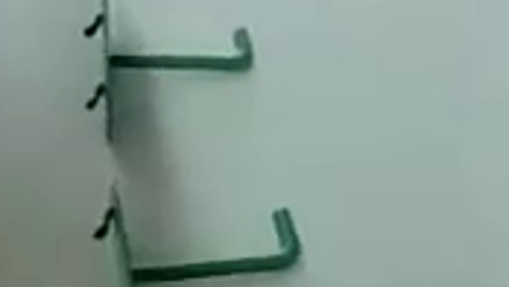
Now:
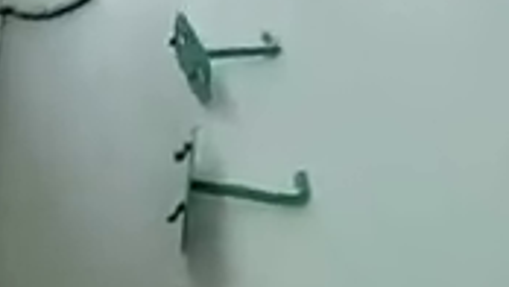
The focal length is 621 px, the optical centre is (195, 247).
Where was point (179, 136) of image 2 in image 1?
[88, 9]
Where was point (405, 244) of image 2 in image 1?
[373, 100]
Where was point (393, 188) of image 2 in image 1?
[348, 38]
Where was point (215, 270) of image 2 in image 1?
[151, 158]
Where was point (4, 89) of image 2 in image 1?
out of view
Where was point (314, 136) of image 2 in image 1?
out of view
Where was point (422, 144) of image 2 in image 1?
out of view
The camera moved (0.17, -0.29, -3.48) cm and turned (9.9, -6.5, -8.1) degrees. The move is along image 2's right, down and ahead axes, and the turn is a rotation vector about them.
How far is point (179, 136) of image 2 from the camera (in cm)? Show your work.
Match in image 1: (88, 9)
Lens distortion: too large to triangulate
Estimated depth ≈ 23.5 cm
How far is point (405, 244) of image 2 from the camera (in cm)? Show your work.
Match in image 1: (373, 100)
Lens distortion: too large to triangulate
Estimated depth ≈ 19.3 cm
